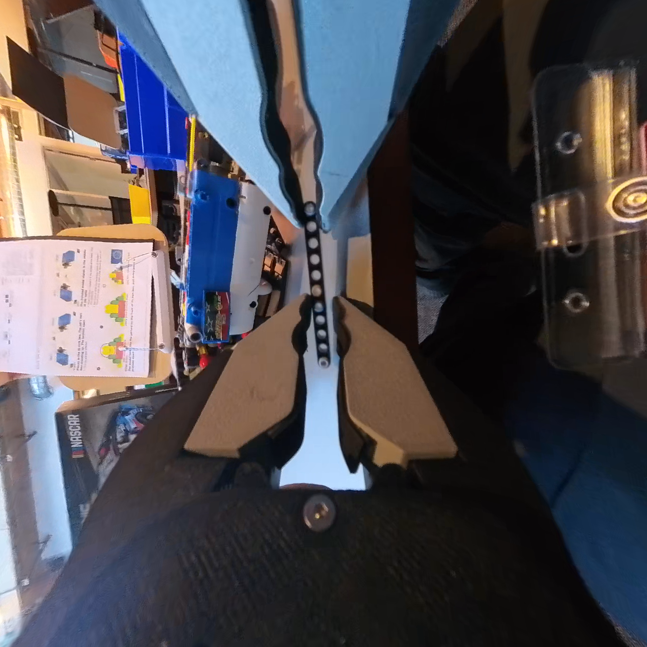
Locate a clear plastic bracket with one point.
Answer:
(588, 209)

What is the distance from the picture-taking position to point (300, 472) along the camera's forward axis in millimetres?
214

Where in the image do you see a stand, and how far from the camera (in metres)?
(77, 307), 0.565 metres

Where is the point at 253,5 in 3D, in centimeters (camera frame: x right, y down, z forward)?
(-1.7, -7.7, 6.6)

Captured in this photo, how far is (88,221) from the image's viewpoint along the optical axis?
4772 mm

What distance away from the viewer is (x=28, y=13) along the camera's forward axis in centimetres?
424.4

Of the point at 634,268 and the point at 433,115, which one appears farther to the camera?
the point at 433,115

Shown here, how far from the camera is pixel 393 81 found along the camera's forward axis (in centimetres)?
7.4

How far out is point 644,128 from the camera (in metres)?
0.089

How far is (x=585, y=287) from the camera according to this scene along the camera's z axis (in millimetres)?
89

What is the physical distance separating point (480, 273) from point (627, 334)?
0.319 meters

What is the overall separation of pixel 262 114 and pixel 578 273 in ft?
0.378

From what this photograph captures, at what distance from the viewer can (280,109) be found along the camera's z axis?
0.531 ft

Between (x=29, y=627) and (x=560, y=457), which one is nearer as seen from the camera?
(x=29, y=627)

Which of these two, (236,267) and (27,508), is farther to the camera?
(27,508)

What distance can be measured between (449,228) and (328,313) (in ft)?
0.963

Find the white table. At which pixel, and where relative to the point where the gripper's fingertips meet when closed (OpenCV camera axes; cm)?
(322, 420), offset (-0.1, 7.9, 2.7)

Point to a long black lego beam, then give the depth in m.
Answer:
[316, 279], 0.142 m

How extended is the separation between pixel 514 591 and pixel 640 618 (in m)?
0.202

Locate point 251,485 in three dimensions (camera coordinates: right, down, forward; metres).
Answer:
(-0.015, 0.034, 0.057)

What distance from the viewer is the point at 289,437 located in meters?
0.071
